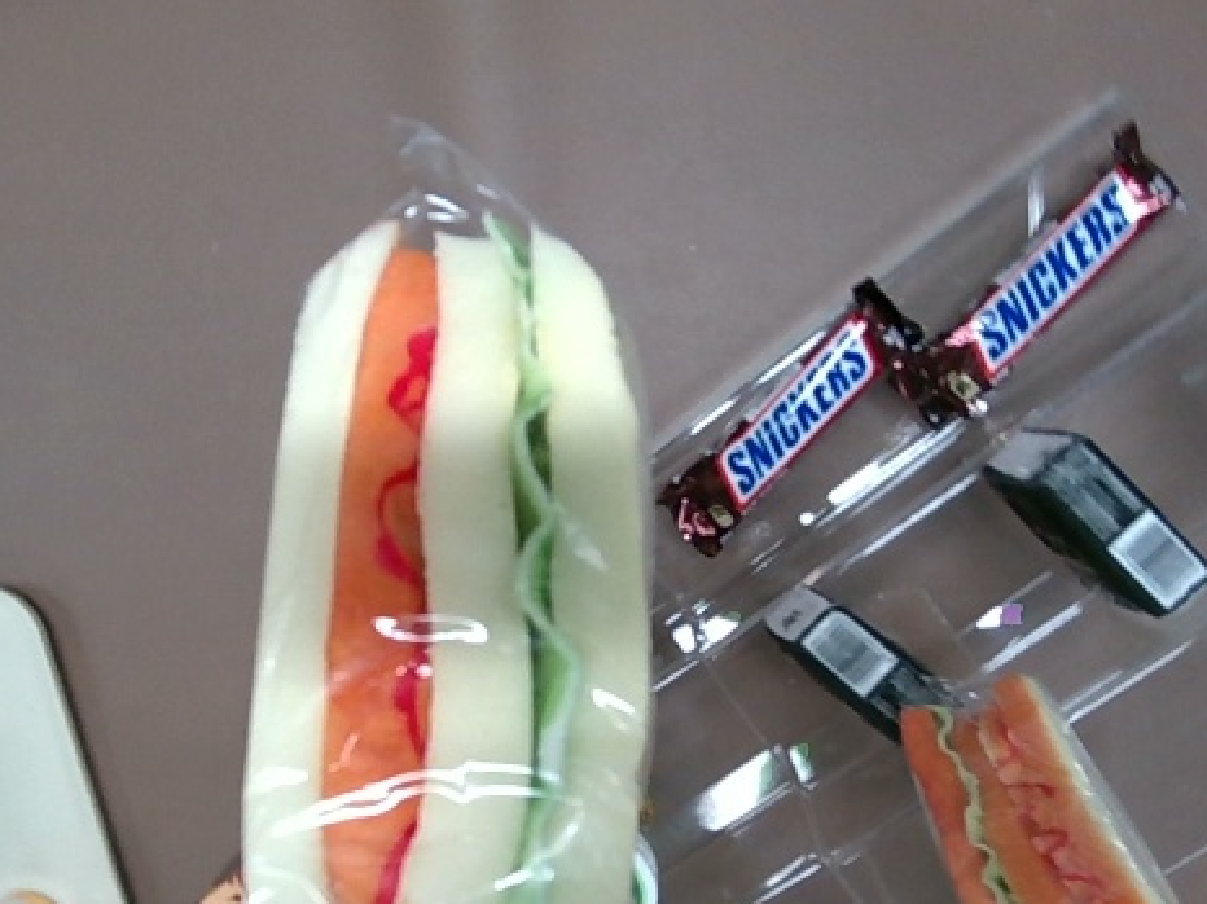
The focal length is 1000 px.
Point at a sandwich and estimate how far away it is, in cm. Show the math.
Location: (454, 703)
Edges: (253, 708), (645, 737)
Span in the image = √((645 − 253)² + (737 − 708)²) = 393 px
Real span ≈ 5.0 cm
Depth = focal length × real span ÷ span in the image = 1000 × 5.0 ÷ 393 = 12.7 cm
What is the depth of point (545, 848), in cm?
12.0
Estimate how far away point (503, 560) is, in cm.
13.1
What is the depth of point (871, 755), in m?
0.526
